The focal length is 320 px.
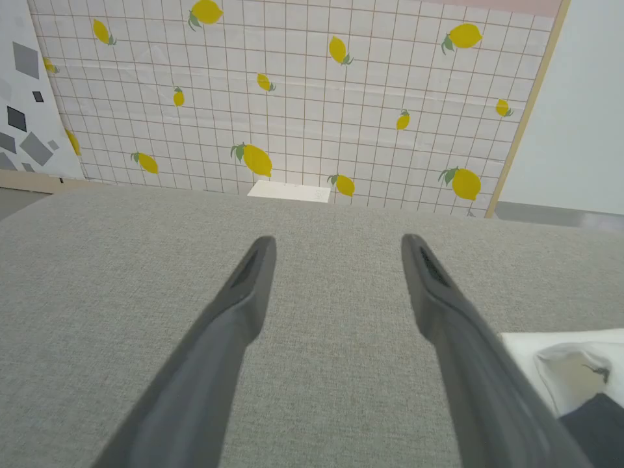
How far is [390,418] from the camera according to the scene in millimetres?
185

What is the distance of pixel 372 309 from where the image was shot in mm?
252

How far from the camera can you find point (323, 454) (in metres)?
0.170

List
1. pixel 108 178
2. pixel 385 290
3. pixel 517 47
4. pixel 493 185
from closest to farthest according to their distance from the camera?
pixel 385 290 < pixel 517 47 < pixel 493 185 < pixel 108 178

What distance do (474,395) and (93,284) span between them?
0.297 metres

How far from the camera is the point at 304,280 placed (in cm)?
27.8

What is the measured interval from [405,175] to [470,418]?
2.744 ft

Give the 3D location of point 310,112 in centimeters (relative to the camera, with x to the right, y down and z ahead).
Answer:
(-0.5, -30.5, 78.9)

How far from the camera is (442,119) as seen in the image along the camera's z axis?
74.9cm

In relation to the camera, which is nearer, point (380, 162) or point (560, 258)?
point (560, 258)

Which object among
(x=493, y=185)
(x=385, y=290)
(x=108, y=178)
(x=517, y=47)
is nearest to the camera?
(x=385, y=290)

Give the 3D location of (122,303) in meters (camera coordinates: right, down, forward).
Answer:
(-0.147, 0.053, 0.253)

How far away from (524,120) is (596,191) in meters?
0.487

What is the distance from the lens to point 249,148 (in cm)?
86.8

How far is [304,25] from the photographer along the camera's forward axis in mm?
685

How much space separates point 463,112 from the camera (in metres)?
0.733

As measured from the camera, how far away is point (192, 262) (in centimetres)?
29.4

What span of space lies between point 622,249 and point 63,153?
1.284m

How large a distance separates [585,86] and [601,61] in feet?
0.219

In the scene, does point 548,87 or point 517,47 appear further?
point 548,87

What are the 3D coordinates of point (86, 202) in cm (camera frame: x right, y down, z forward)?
(-26.8, -3.8, 38.6)

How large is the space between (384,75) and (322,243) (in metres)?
0.565

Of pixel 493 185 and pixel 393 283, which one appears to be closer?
pixel 393 283
